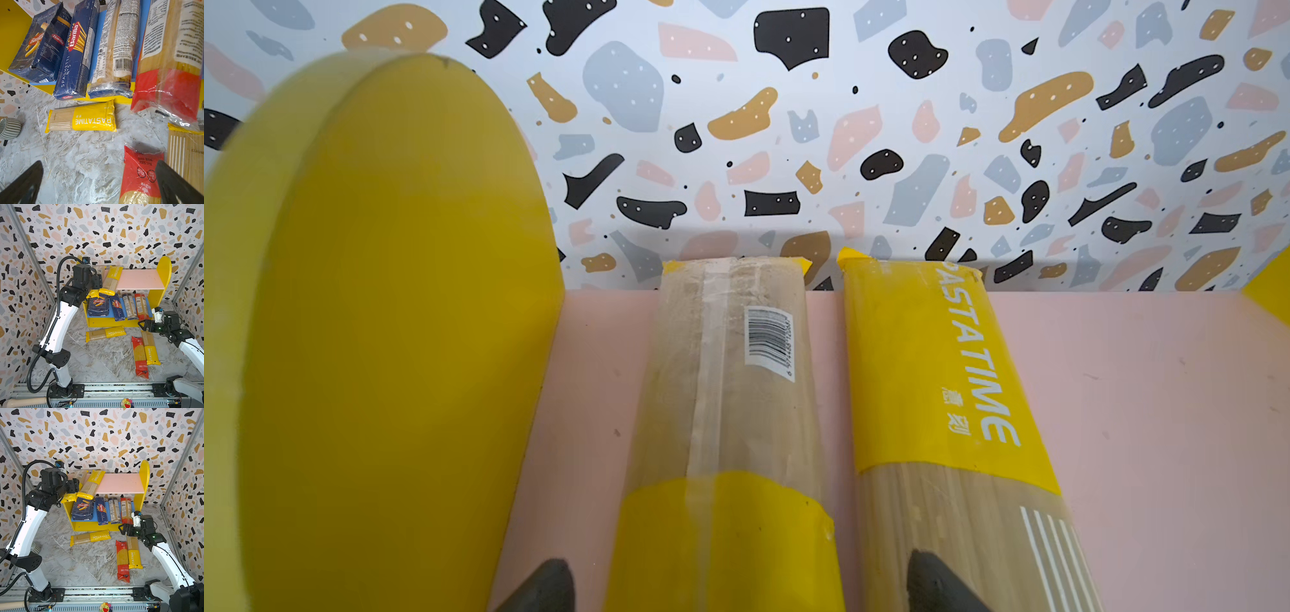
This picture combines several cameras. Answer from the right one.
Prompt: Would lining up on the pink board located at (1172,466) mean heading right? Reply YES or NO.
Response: YES.

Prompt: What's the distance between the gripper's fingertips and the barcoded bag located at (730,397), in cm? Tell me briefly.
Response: Something like 8.0 centimetres.

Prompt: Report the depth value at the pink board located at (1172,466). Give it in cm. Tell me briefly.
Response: Somewhere near 20.8 centimetres.

